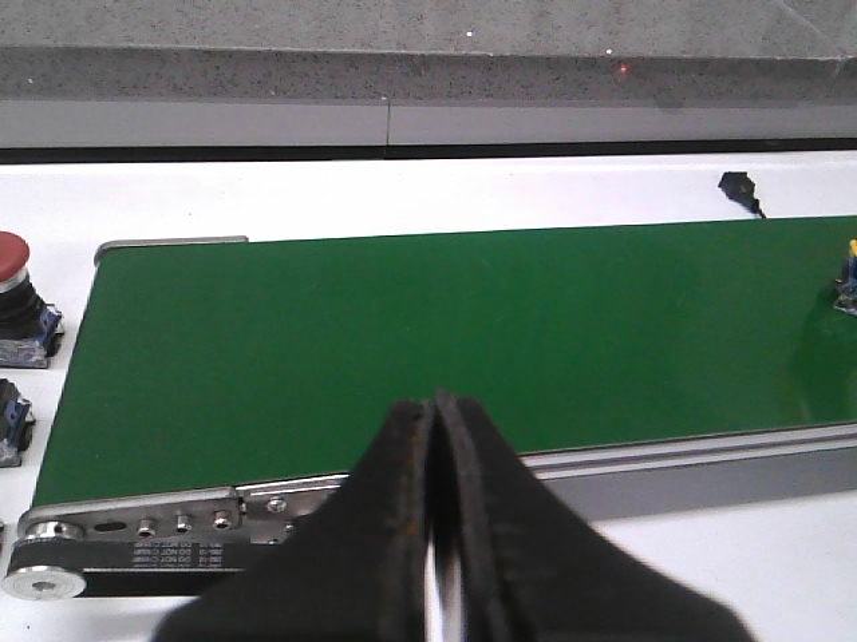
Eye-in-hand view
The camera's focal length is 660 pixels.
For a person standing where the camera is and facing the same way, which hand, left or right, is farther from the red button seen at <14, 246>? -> Right
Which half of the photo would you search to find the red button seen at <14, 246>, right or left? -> Left
